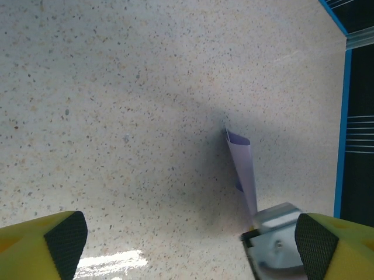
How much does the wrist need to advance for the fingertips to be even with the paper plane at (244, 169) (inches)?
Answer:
7.8
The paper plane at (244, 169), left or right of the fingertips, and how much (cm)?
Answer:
7.5 to the right
